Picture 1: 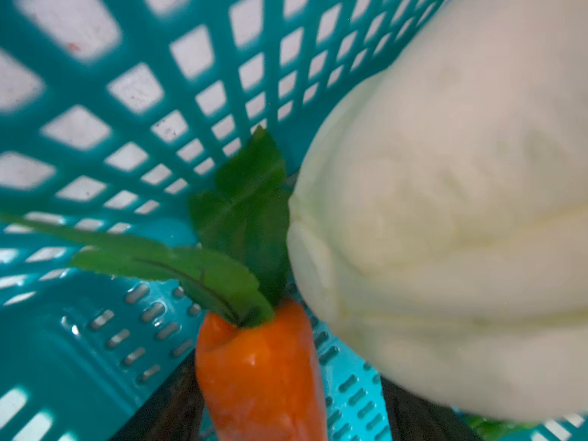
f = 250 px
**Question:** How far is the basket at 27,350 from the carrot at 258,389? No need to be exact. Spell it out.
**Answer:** eight centimetres

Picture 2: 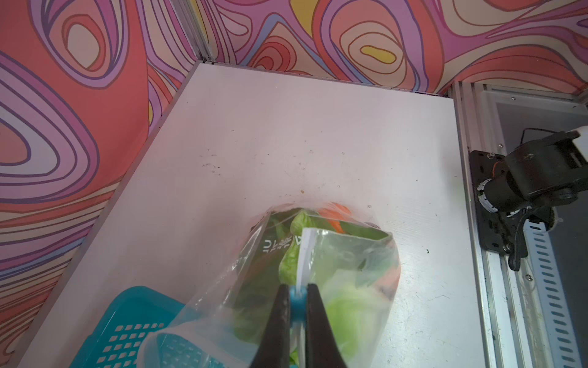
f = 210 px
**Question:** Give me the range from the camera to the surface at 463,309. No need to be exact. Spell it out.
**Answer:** thirty-four centimetres

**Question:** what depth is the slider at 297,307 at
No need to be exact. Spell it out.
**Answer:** eight centimetres

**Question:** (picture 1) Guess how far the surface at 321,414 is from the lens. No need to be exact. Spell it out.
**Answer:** nine centimetres

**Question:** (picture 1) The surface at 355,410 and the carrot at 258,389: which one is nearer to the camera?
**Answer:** the carrot at 258,389

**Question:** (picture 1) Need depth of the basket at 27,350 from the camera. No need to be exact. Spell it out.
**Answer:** nine centimetres

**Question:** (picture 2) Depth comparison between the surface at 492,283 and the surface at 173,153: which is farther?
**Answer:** the surface at 173,153

